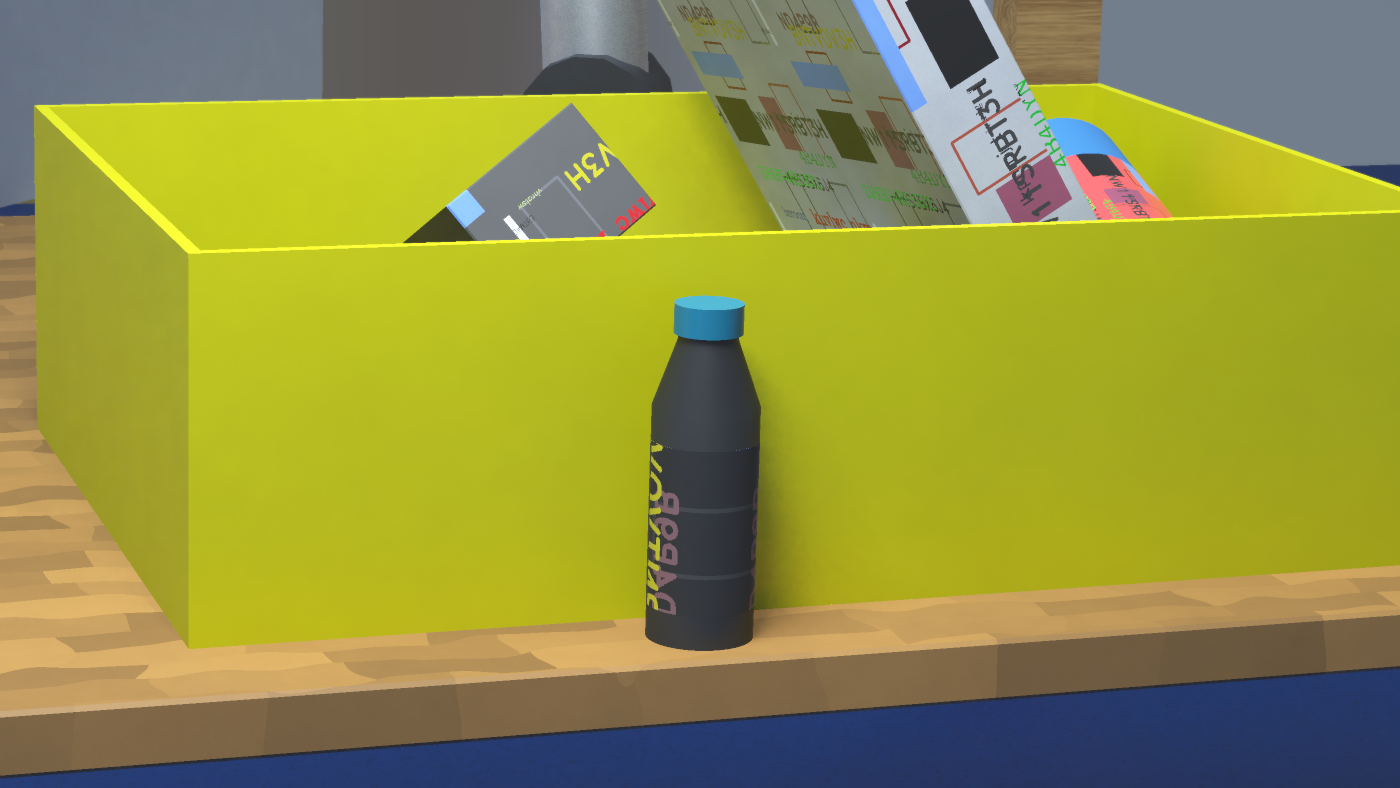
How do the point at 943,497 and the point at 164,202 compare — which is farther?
the point at 164,202

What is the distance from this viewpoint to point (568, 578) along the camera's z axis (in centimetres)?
159.7

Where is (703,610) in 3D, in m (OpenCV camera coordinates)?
(0.001, 0.092, 1.563)

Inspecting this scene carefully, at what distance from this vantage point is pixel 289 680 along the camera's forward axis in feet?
4.954

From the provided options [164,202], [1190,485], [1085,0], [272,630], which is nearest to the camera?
[272,630]

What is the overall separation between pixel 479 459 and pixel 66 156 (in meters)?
0.337

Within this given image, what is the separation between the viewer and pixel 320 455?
1.547 metres

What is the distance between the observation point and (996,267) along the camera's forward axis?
1631 mm

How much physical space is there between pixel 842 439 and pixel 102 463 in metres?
0.361

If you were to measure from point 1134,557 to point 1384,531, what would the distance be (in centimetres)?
13.0

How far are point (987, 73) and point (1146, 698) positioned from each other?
208.0 cm

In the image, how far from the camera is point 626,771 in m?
3.407

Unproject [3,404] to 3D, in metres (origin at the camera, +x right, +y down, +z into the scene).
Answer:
(-0.373, 0.006, 1.963)

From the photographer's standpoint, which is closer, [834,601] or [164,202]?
[834,601]

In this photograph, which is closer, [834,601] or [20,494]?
[834,601]

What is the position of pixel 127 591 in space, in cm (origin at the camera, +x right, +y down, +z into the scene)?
(-25.4, 8.8, 162.8)

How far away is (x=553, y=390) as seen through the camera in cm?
157.5

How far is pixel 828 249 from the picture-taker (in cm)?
160.2

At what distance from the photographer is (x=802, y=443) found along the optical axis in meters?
1.619

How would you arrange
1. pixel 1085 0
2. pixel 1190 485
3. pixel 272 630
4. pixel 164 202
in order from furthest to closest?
pixel 1085 0 > pixel 164 202 > pixel 1190 485 > pixel 272 630

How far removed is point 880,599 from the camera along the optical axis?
5.411 feet

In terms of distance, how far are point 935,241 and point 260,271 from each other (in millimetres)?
303

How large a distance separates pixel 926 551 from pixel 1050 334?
0.369 ft
